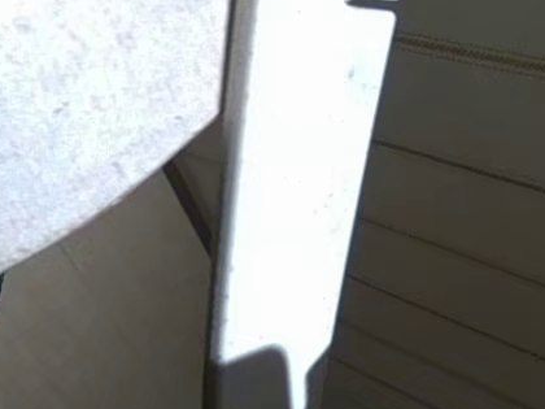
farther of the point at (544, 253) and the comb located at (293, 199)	the point at (544, 253)
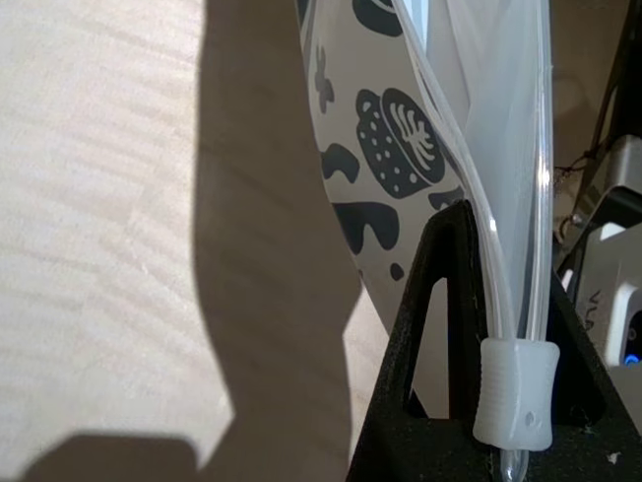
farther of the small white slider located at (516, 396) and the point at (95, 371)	the point at (95, 371)
